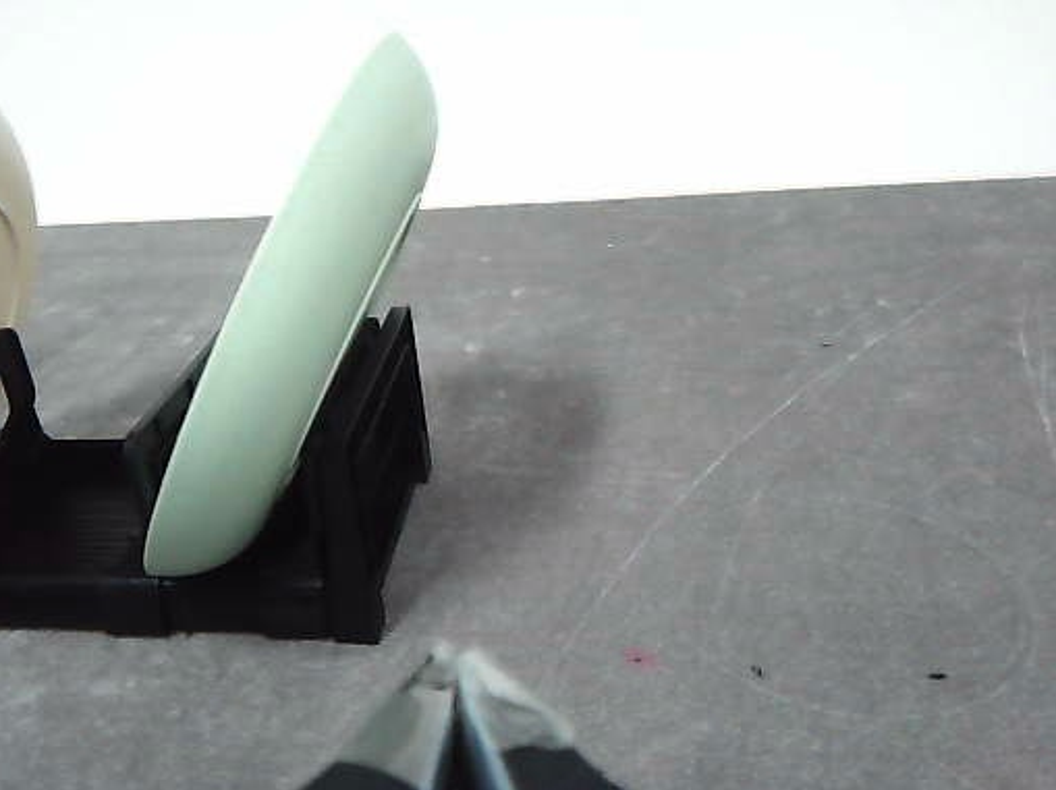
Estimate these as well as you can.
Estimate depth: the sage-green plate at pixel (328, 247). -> About 24.1 centimeters.
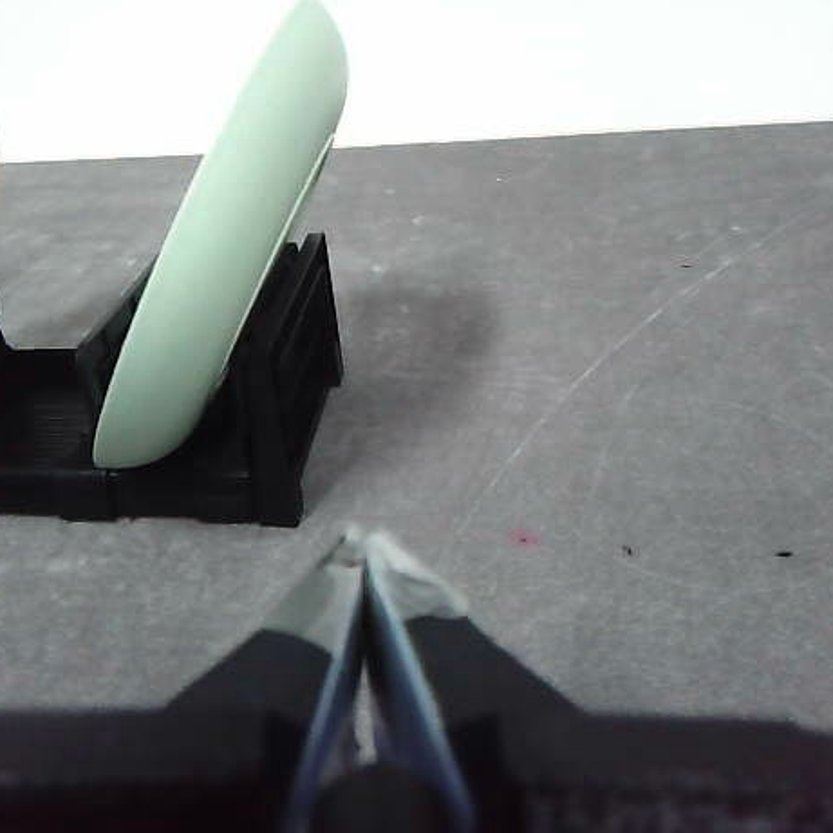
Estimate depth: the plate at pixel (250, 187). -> About 24.0 centimeters.
